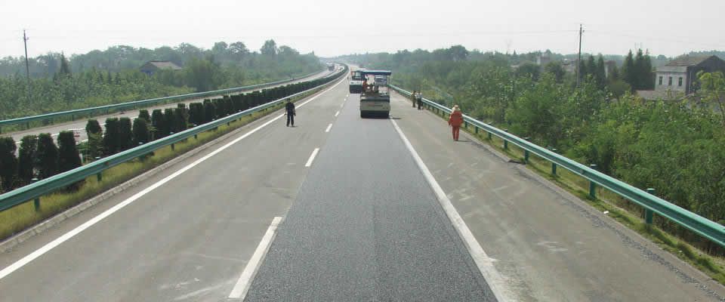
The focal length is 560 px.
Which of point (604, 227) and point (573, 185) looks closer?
point (604, 227)

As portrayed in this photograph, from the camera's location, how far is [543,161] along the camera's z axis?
58.1 feet

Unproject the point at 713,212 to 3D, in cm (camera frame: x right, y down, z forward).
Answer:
(995, 175, 1596)

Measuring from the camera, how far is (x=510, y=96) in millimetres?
58094

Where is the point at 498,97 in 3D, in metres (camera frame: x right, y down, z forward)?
(15.15, -5.95, 62.91)

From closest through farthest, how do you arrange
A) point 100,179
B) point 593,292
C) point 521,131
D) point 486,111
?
point 593,292 → point 100,179 → point 521,131 → point 486,111

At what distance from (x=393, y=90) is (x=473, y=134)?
52.1 m

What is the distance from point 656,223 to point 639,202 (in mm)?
3977

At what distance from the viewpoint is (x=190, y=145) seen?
722 inches

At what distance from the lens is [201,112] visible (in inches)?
972

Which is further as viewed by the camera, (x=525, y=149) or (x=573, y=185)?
(x=525, y=149)

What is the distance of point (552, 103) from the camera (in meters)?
32.7

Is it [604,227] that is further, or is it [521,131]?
[521,131]

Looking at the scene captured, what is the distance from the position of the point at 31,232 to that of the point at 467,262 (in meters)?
6.25

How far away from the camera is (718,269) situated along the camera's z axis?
269 inches

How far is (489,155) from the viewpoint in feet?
57.0

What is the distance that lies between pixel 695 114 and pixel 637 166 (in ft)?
69.0

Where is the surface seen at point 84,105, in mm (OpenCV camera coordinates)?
(-24139, -3963, 48812)

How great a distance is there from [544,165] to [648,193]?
7.55 meters

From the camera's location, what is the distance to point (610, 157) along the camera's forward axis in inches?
935

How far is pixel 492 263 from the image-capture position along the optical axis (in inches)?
271

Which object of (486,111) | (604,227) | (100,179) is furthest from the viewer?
(486,111)

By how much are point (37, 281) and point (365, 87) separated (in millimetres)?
27750
